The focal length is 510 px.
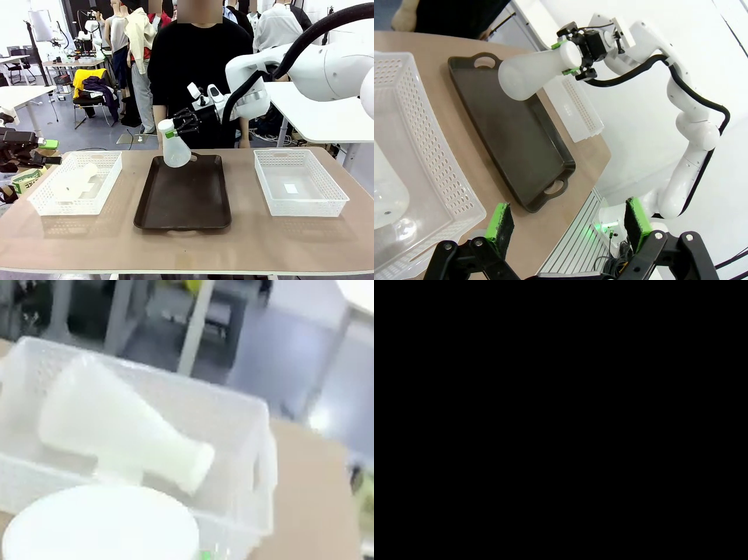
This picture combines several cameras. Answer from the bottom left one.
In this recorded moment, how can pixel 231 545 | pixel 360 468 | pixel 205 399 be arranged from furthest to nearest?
pixel 360 468 > pixel 205 399 > pixel 231 545

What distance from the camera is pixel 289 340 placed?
11.431ft

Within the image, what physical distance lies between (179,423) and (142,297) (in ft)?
6.86

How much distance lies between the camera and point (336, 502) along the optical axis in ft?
1.91

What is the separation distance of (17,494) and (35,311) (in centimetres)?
211.3

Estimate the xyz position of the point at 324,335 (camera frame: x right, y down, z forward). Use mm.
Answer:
(1064, -657, 3800)

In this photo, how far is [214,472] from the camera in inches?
21.89

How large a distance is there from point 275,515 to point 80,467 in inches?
8.34

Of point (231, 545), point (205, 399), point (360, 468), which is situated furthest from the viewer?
point (360, 468)

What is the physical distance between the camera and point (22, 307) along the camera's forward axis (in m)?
2.32

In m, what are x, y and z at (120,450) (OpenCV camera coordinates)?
(-0.063, 0.029, 0.487)

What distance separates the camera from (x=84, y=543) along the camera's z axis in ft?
0.40

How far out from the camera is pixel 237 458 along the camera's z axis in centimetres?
57.9

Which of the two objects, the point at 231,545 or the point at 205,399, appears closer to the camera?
the point at 231,545

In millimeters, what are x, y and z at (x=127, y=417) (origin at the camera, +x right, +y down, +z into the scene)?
(-57, -2, 481)

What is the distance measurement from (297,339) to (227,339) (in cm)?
93.6

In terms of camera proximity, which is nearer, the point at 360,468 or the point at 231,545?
the point at 231,545

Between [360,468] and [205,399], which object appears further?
[360,468]

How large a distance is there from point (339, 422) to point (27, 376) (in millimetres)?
2436

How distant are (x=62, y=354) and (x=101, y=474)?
0.483 feet

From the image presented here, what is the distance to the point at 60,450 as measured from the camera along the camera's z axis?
497 mm

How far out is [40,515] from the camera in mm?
132

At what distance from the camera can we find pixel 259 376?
9.444 ft
